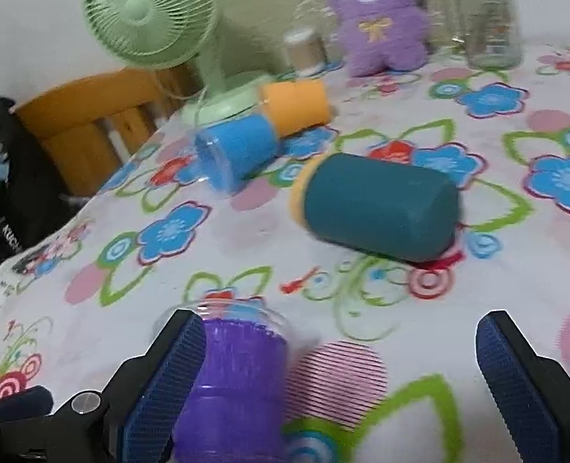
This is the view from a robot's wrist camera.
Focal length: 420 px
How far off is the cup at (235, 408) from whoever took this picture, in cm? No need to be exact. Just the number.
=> 18
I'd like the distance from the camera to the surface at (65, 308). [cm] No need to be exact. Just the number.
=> 38
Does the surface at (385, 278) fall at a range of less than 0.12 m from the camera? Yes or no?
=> No.
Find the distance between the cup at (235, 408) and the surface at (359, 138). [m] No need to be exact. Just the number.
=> 0.33
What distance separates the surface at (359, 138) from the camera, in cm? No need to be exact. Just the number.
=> 43
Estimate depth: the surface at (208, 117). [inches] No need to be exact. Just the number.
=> 25
